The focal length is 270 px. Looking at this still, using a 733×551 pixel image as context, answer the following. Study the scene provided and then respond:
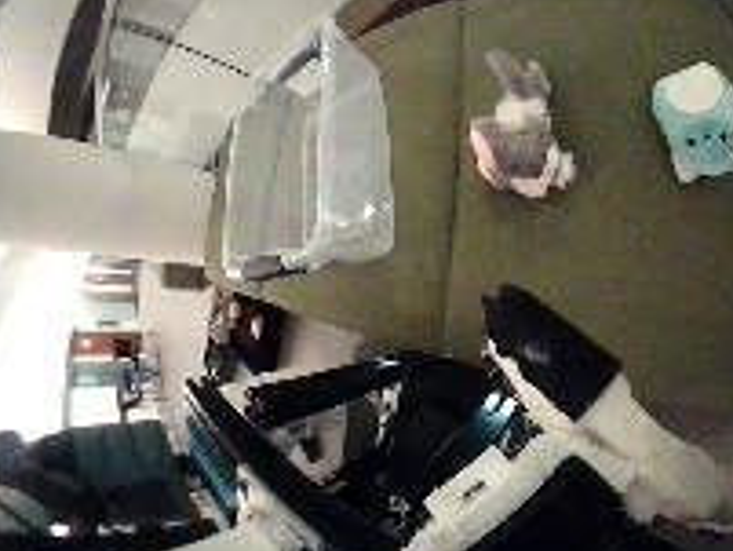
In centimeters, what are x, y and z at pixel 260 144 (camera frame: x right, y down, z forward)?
(-25.1, -30.5, 59.0)

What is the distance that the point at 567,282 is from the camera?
293 mm

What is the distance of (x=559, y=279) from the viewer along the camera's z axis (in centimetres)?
29.9

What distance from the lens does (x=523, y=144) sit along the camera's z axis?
25.9cm

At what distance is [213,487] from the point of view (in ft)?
1.129

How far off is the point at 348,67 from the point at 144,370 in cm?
666.7

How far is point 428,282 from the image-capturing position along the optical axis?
0.435 m

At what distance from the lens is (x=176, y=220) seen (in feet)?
4.084

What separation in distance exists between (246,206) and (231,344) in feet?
4.847

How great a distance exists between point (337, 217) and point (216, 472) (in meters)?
0.410

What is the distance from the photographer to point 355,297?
1.766 feet

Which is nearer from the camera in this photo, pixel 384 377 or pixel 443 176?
pixel 443 176

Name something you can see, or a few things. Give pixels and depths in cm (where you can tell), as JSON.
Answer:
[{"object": "pale blue block-shaped plush", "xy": [702, 125]}, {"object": "grey-white plush animal", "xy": [519, 136], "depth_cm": 26.2}, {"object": "clear plastic container", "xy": [311, 180]}, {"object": "olive-green table", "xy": [632, 282], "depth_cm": 23.7}]

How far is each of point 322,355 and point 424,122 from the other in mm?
1160

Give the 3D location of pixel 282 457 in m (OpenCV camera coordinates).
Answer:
(-0.100, 0.209, 0.277)

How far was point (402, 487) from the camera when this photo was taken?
0.532m

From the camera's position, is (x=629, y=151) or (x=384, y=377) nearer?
(x=629, y=151)
